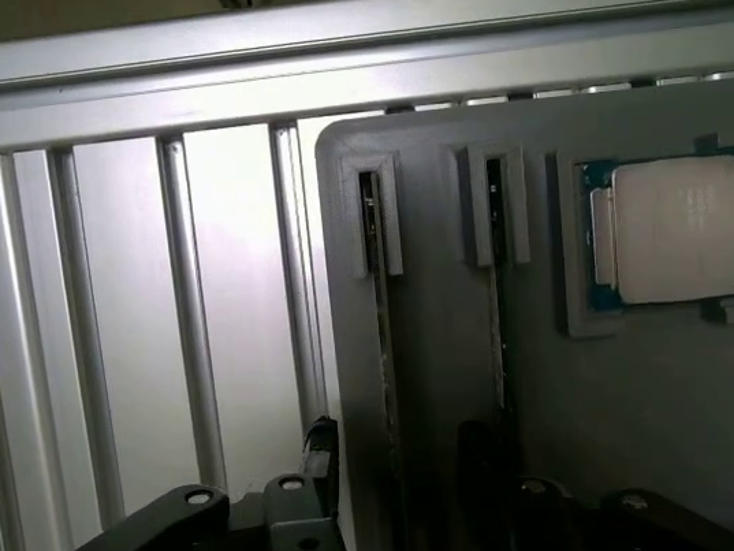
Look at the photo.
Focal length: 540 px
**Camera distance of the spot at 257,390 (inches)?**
approximately 7.6 in

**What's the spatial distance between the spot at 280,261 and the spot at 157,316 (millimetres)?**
approximately 49 mm

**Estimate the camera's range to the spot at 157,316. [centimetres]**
approximately 19.0 cm

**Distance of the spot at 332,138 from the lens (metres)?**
approximately 0.172 m

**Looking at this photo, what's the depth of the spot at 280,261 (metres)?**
approximately 0.187 m

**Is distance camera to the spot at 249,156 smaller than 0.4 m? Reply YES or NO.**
YES

